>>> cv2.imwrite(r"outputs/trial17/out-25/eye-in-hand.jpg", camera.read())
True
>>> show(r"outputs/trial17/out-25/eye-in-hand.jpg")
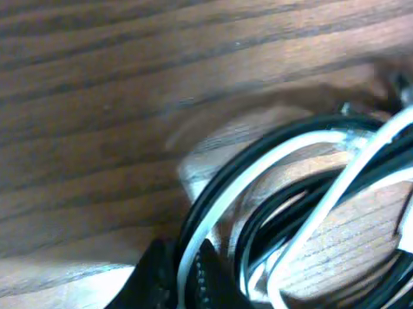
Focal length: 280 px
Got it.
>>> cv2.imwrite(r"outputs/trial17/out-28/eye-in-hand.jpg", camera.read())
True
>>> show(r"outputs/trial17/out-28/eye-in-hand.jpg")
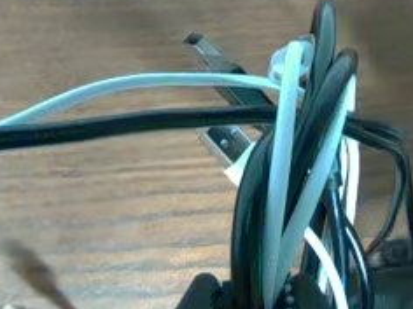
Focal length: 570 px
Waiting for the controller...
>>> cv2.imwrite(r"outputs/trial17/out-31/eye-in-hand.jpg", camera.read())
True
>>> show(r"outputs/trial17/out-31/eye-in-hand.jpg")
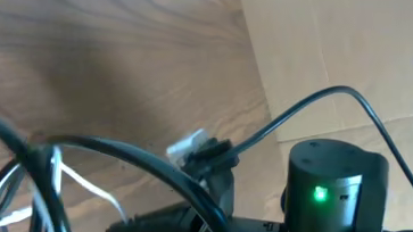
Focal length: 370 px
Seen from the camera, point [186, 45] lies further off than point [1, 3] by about 27.9 centimeters.
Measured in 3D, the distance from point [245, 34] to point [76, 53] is 53.0 centimeters.
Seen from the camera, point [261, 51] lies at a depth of 92.4 centimeters.
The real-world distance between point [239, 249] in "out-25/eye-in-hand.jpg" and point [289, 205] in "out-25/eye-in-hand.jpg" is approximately 2.4 centimeters.
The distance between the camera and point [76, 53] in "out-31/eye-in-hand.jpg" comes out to 46.8 centimeters.
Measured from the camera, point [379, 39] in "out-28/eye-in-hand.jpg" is 35.8 centimeters away.
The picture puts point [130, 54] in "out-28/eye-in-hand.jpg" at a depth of 32.2 centimeters.
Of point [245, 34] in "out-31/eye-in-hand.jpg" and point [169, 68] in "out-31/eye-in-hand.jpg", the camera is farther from point [245, 34] in "out-31/eye-in-hand.jpg".
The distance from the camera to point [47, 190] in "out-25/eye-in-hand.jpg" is 7.7 centimeters.
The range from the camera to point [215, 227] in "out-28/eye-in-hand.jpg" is 32.2 centimeters.
